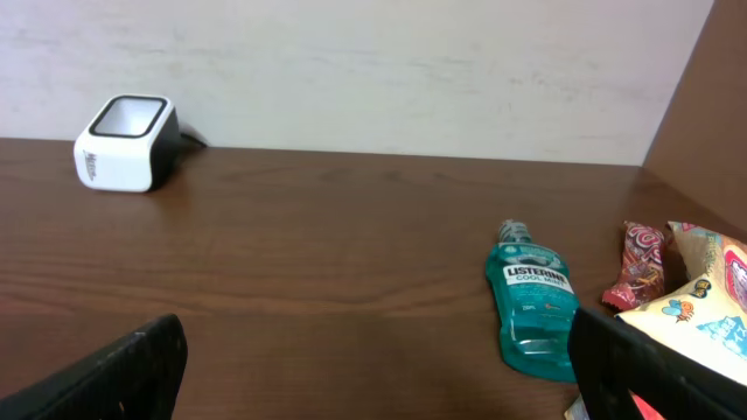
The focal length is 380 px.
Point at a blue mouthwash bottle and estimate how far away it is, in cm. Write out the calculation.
Position in the image: (531, 300)
Edges: (496, 310), (576, 294)
Apparent size = sqrt((576 - 496)^2 + (310 - 294)^2) = 82 px
True size ≈ 6.7 cm
Distance = focal length * true size / apparent size = 380 * 6.7 / 82 = 31.0 cm
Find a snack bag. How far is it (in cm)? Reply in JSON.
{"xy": [700, 306], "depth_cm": 27.1}
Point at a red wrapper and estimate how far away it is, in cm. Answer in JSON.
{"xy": [636, 267], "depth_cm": 38.5}
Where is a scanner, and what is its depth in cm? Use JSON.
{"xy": [126, 142], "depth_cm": 44.2}
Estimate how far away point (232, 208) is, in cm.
45.3
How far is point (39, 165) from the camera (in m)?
0.51
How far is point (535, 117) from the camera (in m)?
0.62
